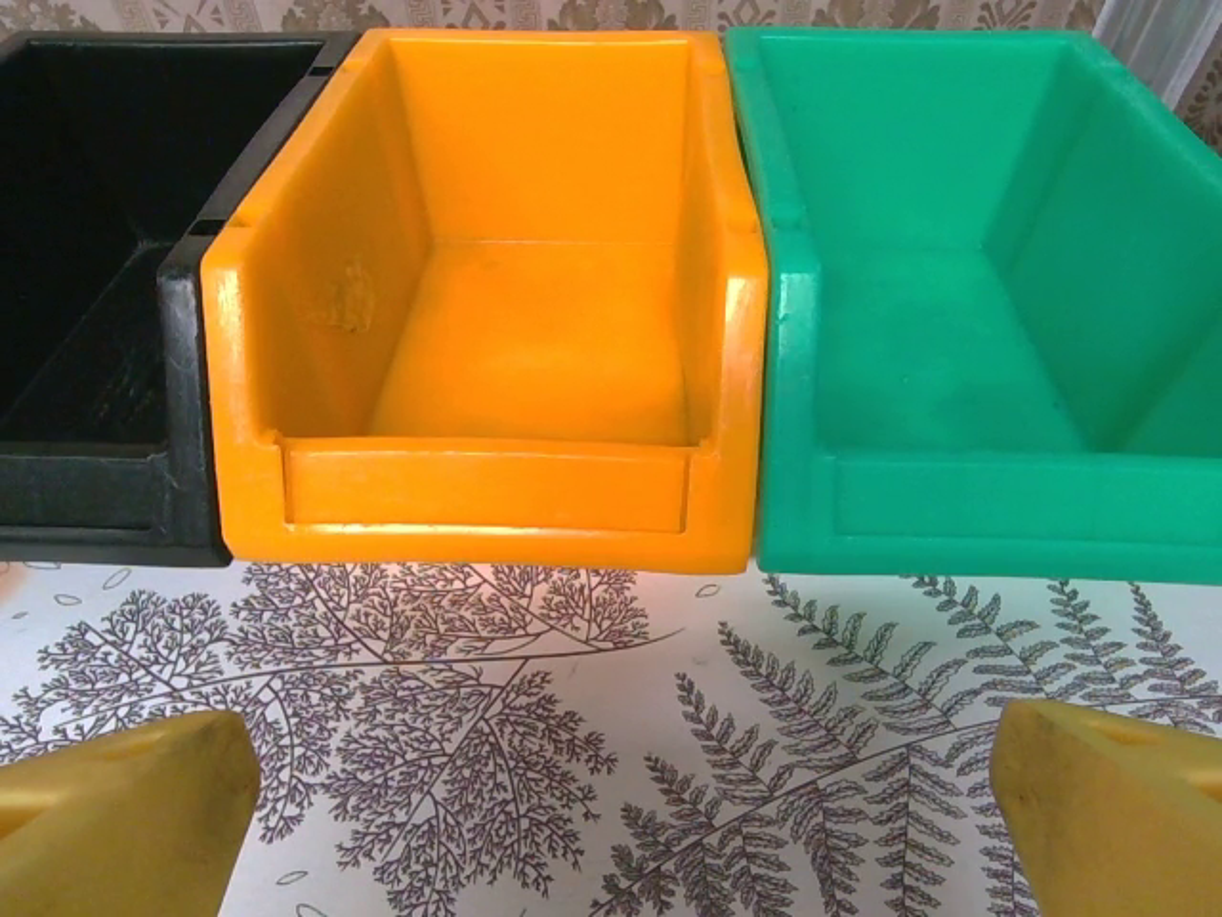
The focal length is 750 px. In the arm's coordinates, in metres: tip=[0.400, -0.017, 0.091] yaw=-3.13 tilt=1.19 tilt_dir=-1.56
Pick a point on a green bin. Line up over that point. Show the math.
Green bin: at (990, 214)
Spot straight below the gripper: (630, 897)
Offset right in the picture ≈ 0.144 m
Offset up in the picture ≈ 0.221 m
Picture right, in the arm's axes = (cos(yaw), sin(yaw)) = (cos(-3.13), sin(-3.13)) = (-1.000, -0.012)
Picture up, in the arm's axes = (-sin(yaw), cos(yaw)) = (0.012, -1.000)
Move = offset right × picture right + offset up × picture up = 0.144 × (-1.000, -0.012) + 0.221 × (0.012, -1.000) = (-0.141, -0.223) m
Goal = tip + move = (0.400, -0.017) + (-0.141, -0.223) = (0.259, -0.240) m
Distance to move = √((-0.141)² + (-0.223)²) = 0.264 m
Lined up already (within 0.02 m)? 0.264 ≥ 0.02, so no
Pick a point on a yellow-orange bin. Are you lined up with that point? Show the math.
Yellow-orange bin: at (485, 291)
Spot straight below the gripper: (630, 897)
Offset right in the picture ≈ -0.049 m
Offset up in the picture ≈ 0.198 m
Picture right, in the arm's axes = (cos(yaw), sin(yaw)) = (cos(-3.13), sin(-3.13)) = (-1.000, -0.012)
Picture up, in the arm's axes = (-sin(yaw), cos(yaw)) = (0.012, -1.000)
Move = offset right × picture right + offset up × picture up = -0.049 × (-1.000, -0.012) + 0.198 × (0.012, -1.000) = (0.051, -0.197) m
Goal = tip + move = (0.400, -0.017) + (0.051, -0.197) = (0.451, -0.214) m
Distance to move = √(0.051² + (-0.197)²) = 0.203 m
Lined up (within 0.02 m)? 0.203 ≥ 0.02, so no
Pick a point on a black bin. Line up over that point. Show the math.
Black bin: at (138, 138)
Spot straight below the gripper: (630, 897)
Offset right in the picture ≈ -0.174 m
Offset up in the picture ≈ 0.235 m
Picture right, in the arm's axes = (cos(yaw), sin(yaw)) = (cos(-3.13), sin(-3.13)) = (-1.000, -0.012)
Picture up, in the arm's axes = (-sin(yaw), cos(yaw)) = (0.012, -1.000)
Move = offset right × picture right + offset up × picture up = -0.174 × (-1.000, -0.012) + 0.235 × (0.012, -1.000) = (0.177, -0.233) m
Goal = tip + move = (0.400, -0.017) + (0.177, -0.233) = (0.577, -0.250) m
Distance to move = √(0.177² + (-0.233)²) = 0.293 m
Lined up already (within 0.02 m)? 0.293 ≥ 0.02, so no
